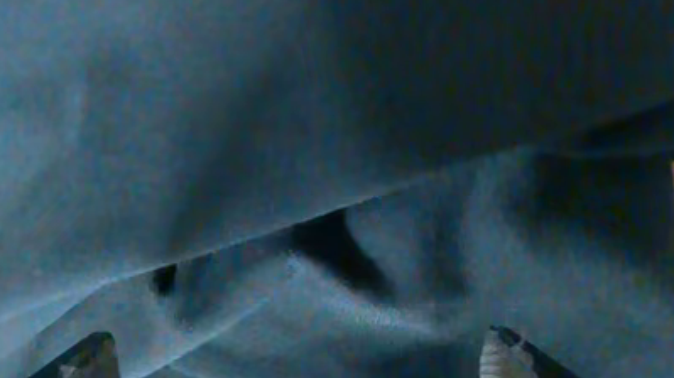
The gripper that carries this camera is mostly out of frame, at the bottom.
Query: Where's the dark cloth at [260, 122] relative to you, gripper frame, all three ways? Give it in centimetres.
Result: 0.9 cm left / 2.6 cm up / 5.6 cm forward
